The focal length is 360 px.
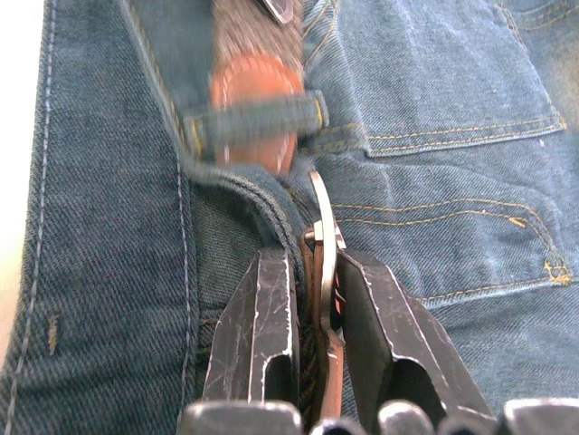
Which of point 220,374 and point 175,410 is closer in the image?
point 220,374

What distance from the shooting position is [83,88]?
115 millimetres

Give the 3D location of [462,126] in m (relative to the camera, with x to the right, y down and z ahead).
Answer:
(0.083, -0.043, 0.169)

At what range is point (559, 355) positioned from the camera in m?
0.144

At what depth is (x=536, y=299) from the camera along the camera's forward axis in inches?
5.77

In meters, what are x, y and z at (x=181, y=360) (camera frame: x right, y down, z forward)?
(-0.027, 0.037, 0.091)

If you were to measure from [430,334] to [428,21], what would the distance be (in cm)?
18.6

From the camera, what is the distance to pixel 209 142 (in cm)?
10.5

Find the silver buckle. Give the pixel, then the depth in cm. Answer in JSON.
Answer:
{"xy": [325, 222], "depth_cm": 9.4}

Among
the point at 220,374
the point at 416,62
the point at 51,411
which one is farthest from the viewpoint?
the point at 416,62

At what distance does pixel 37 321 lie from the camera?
83mm

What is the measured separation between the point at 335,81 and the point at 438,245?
0.078 m

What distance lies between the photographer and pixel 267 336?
0.200 feet

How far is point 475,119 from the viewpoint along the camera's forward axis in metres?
0.175

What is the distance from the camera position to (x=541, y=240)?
6.24 inches

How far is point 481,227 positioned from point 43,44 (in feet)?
0.558

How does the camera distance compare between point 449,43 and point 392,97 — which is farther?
point 449,43

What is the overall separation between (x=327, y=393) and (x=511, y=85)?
0.200m
